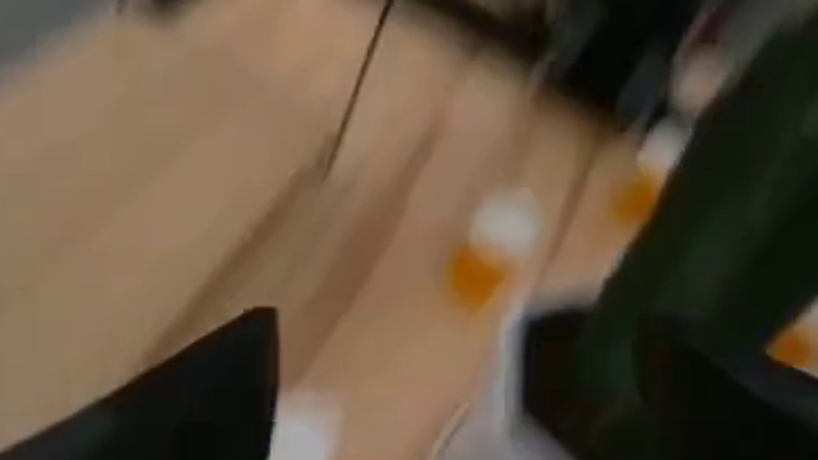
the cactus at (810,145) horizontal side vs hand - right
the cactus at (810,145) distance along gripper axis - 11.5 centimetres
